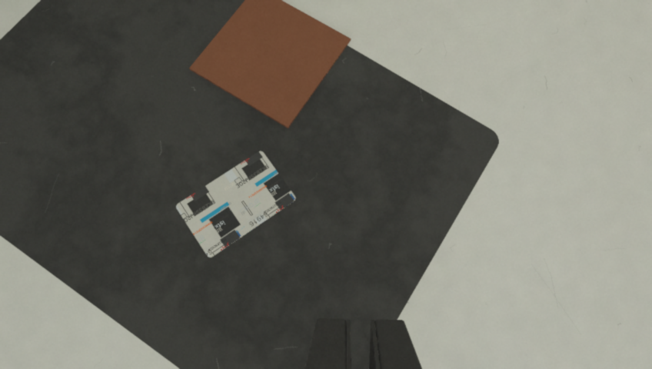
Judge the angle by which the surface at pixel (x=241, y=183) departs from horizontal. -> 0 deg
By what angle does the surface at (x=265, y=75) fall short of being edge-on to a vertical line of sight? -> 90 deg
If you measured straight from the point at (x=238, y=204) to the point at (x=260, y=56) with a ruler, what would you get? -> 140 mm
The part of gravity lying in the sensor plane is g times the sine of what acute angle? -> 17 deg
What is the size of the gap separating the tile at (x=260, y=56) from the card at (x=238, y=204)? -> 30 mm
